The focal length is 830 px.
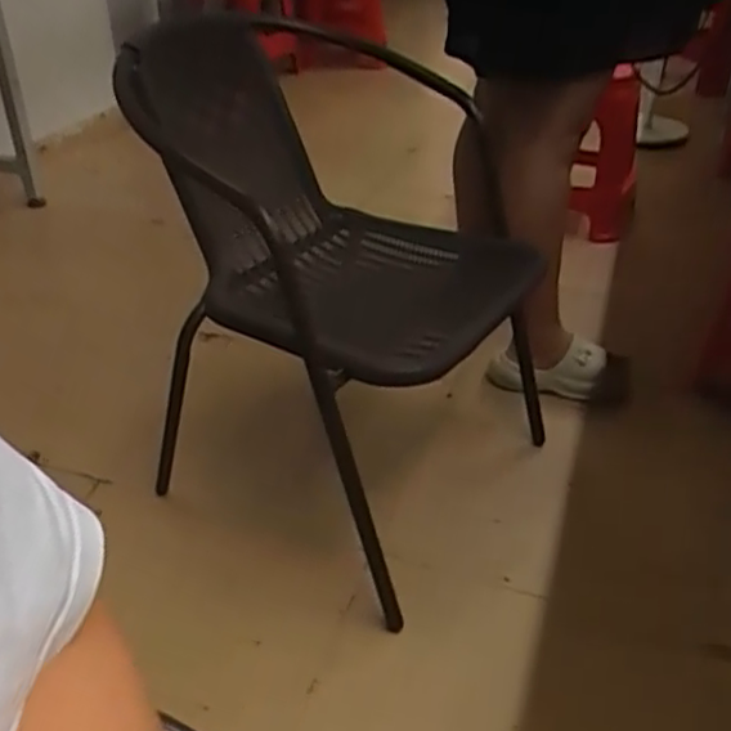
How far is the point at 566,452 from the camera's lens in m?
1.74

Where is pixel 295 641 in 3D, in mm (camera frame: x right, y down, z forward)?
(-101, 396, 1194)

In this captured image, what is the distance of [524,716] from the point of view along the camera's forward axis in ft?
3.39

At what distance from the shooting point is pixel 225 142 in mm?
1311

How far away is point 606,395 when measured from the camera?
1645 millimetres

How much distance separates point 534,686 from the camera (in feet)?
3.48

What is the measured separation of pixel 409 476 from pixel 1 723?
1.58 meters

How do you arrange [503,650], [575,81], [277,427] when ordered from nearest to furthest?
1. [503,650]
2. [575,81]
3. [277,427]

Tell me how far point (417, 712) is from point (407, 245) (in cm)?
69.9

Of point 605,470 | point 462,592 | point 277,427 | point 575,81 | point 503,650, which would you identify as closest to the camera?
point 503,650

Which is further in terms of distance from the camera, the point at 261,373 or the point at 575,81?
the point at 261,373

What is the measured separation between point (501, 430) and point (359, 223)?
1.729ft

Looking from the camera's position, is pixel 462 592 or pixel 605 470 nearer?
pixel 462 592

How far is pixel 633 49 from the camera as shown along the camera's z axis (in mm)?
1234

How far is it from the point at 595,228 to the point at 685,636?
138.7 centimetres

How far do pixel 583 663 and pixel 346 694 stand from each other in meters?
0.31

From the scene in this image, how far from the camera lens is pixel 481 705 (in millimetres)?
1055

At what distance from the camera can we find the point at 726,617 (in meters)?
1.22

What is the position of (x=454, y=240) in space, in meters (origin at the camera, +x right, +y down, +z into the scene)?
(0.146, -0.205, 1.359)

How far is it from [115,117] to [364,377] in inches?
78.63

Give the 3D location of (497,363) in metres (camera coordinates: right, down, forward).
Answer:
(0.263, -0.004, 1.659)

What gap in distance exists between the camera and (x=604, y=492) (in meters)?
1.73

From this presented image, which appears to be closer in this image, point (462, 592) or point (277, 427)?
point (462, 592)
